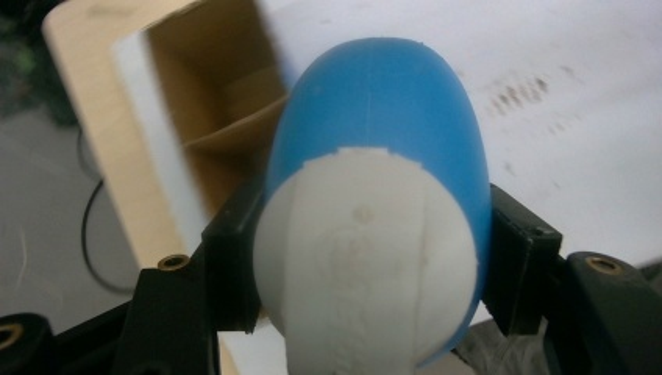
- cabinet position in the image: cabinet not found
- distance the white cap at pixel (x=367, y=261) to the surface at (x=16, y=272) (cm): 168.6
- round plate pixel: no round plate visible
- the surface at (x=475, y=100) distance from lens (cm): 40.1
- Euclidean distance the surface at (x=83, y=214) to the surface at (x=222, y=219) (cm): 143.0
